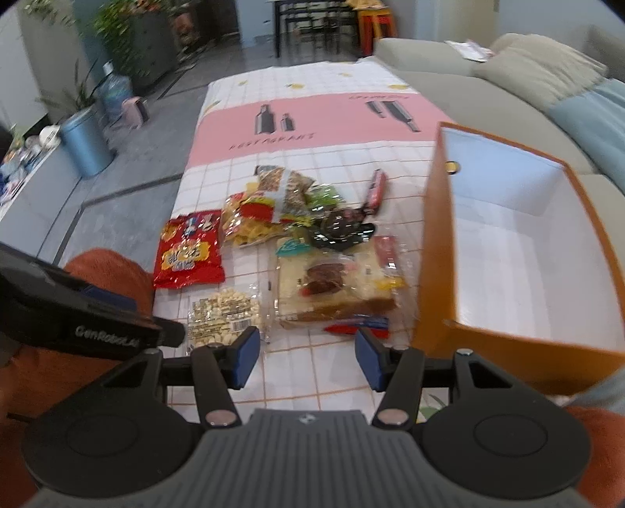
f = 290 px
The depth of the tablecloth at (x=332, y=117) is 585 mm.
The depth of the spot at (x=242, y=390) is 251 mm.
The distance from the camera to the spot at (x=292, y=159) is 480 mm.
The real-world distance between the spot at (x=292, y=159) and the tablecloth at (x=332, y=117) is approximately 195 mm.
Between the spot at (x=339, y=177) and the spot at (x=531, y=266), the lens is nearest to the spot at (x=531, y=266).
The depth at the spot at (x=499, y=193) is 366 mm.
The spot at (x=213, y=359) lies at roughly 84 mm from the camera.
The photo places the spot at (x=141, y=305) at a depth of 289 mm.
